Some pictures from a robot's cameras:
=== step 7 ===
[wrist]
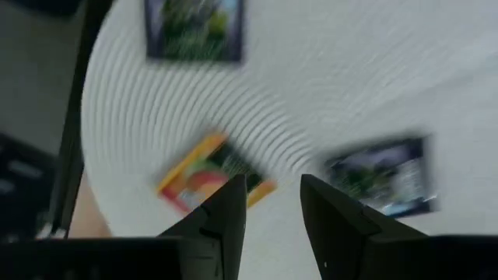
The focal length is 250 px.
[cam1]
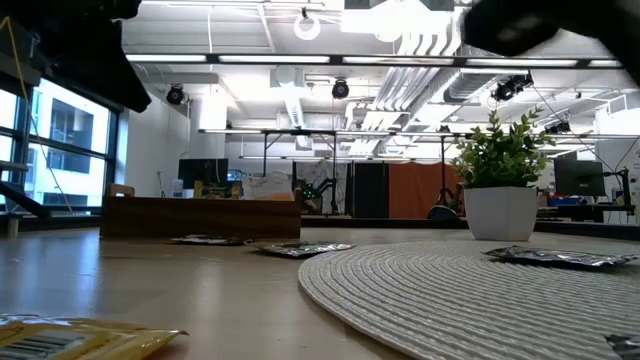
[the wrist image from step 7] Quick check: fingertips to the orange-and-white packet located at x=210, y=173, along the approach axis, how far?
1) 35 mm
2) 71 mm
2)

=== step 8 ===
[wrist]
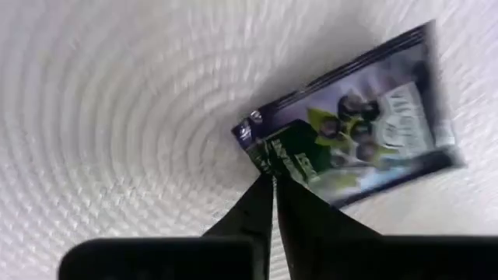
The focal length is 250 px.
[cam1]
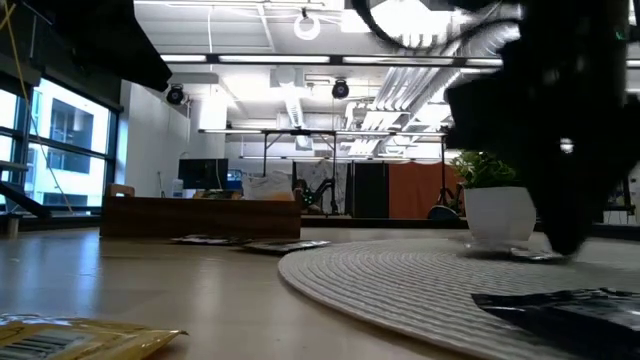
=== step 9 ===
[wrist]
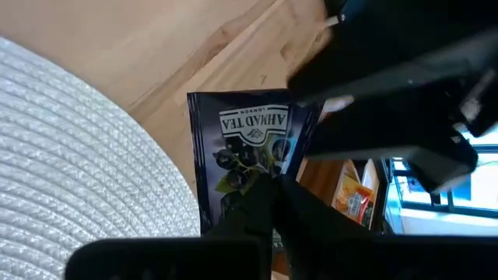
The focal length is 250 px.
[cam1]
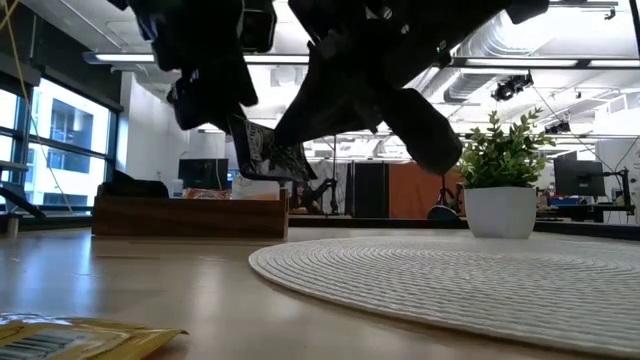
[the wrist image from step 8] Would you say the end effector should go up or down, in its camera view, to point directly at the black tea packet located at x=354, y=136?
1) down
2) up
2)

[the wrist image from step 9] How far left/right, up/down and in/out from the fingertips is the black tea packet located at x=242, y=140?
15 mm to the left, 17 mm up, 7 mm forward

